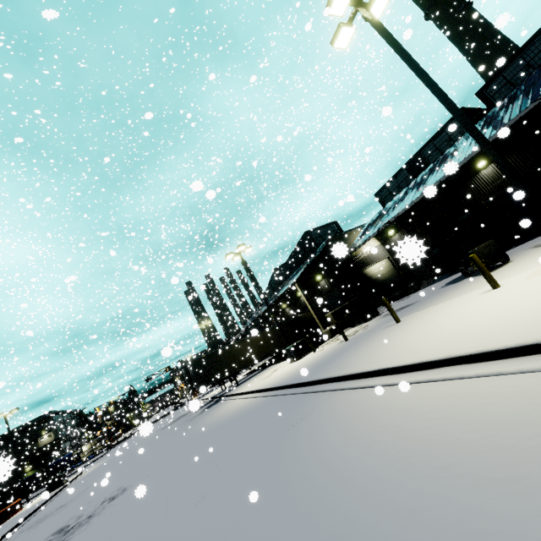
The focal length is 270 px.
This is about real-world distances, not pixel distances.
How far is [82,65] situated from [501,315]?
1275 cm

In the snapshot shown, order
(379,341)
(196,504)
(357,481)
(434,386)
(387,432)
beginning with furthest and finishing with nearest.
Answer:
(379,341), (196,504), (434,386), (387,432), (357,481)

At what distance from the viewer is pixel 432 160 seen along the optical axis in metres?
25.2

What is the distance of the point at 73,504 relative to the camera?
14.8 meters

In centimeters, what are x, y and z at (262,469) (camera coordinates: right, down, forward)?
(-17, 419, 569)

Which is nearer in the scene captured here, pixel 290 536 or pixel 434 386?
pixel 290 536

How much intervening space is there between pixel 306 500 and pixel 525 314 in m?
5.11

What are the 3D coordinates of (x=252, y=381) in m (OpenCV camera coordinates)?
(-1.52, 9.28, 22.59)

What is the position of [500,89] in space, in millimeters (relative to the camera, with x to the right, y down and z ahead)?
(16951, -13343, 19906)

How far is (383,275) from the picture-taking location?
1074 inches

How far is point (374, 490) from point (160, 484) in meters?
8.72

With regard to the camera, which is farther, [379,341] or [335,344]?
[335,344]

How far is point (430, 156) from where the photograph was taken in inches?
992

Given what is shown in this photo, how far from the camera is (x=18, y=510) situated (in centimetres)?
2661

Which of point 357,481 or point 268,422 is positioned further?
point 268,422

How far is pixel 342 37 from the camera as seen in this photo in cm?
941

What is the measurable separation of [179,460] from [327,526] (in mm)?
9953

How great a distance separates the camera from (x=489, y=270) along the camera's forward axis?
11.9 m

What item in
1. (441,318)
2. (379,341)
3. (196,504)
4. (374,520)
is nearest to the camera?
(374,520)

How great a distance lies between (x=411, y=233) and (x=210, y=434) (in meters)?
15.4

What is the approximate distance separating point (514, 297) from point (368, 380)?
4.00 m

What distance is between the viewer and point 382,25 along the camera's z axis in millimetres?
8352

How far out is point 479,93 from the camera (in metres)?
20.8
